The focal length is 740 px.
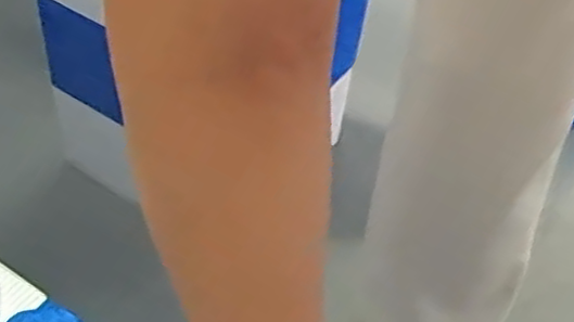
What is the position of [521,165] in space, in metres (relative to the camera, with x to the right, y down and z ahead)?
(0.179, 0.005, 0.611)

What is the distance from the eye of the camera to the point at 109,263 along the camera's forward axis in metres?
0.976

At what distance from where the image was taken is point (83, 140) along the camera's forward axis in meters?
1.013

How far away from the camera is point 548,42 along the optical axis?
1.789 feet

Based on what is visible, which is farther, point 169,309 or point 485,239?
point 169,309

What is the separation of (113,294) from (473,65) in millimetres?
596

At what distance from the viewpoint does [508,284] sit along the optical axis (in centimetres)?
72.8

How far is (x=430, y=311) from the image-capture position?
2.515 feet

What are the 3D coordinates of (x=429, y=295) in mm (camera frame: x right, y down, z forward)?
(139, 135, 759)

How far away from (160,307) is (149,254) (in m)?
0.080

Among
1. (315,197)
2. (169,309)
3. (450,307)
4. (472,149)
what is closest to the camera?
(315,197)

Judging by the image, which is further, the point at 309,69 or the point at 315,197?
the point at 315,197

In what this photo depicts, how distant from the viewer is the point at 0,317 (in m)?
0.556

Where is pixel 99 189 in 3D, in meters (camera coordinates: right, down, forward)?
(-0.263, 0.039, 1.008)

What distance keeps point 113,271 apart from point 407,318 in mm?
409

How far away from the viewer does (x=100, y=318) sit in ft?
3.072

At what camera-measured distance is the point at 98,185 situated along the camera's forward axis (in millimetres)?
1009

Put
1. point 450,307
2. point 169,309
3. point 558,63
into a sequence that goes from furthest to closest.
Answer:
point 169,309
point 450,307
point 558,63

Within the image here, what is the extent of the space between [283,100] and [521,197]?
0.420 meters

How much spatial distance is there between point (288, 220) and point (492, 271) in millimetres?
457

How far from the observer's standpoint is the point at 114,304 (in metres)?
0.952

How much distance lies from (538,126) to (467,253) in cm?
16.7

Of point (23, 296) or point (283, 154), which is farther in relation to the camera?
point (23, 296)
